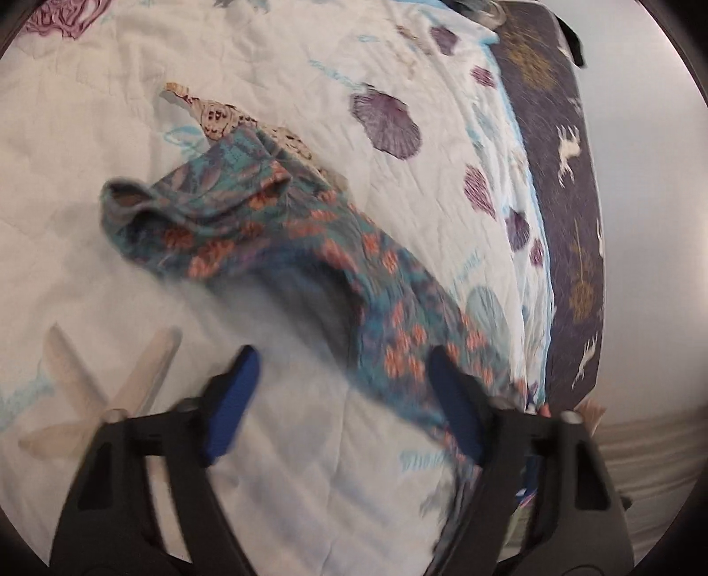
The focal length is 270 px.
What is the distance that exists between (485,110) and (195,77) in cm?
72.8

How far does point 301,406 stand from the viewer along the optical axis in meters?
0.152

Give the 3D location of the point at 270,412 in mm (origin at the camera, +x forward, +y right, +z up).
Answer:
(140, -42, -75)

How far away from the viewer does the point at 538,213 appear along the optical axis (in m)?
0.693

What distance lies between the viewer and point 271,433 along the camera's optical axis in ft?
0.441

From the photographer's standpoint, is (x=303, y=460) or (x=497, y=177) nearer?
(x=303, y=460)

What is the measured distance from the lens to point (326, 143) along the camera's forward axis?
0.244 metres

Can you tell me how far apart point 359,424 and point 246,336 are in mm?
96

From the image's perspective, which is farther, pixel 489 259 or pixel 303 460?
pixel 489 259

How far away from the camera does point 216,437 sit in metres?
0.064

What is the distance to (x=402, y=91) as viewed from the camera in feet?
1.187

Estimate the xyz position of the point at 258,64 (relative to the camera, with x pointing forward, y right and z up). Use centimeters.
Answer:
(19.3, -8.3, 21.1)

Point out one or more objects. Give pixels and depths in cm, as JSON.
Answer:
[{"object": "quilt", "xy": [398, 66], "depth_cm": 38.0}]

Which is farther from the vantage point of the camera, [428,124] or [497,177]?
[497,177]

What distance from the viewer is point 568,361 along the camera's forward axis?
33.29 inches

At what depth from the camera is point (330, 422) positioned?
15.7 cm

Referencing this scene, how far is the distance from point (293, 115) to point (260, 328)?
19.9 cm

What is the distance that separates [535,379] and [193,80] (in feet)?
3.756
